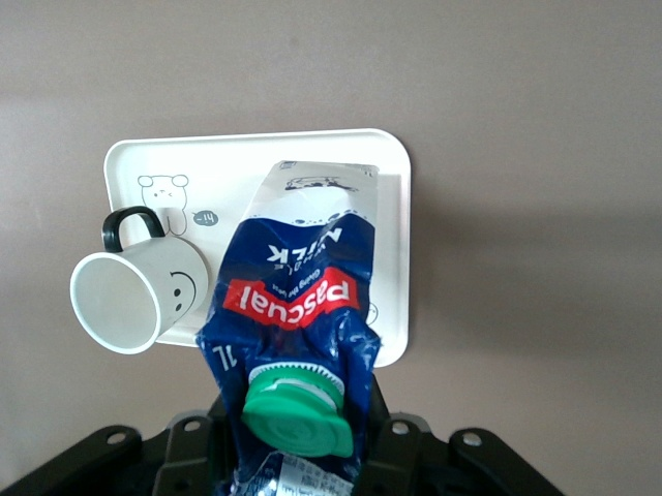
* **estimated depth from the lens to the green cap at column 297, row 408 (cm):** 12
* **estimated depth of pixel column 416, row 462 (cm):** 10
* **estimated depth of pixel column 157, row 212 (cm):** 42
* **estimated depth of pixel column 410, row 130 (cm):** 33
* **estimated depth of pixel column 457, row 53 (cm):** 31
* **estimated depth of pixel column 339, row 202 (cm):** 18
